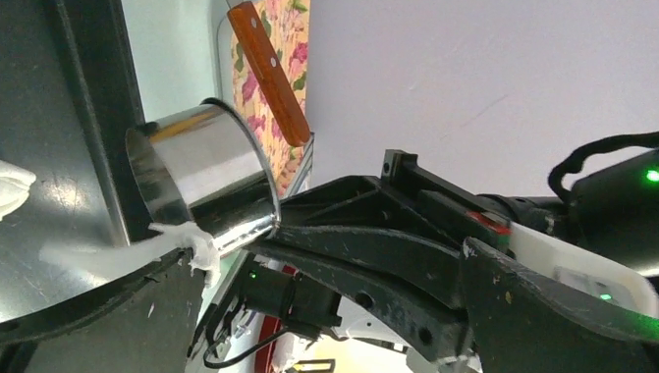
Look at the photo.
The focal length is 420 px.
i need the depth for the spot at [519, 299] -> 9.8 cm
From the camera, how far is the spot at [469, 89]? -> 64.7 cm
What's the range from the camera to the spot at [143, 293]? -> 9.8 cm
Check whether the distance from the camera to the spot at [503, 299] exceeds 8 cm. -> Yes
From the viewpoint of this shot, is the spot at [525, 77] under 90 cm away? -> Yes
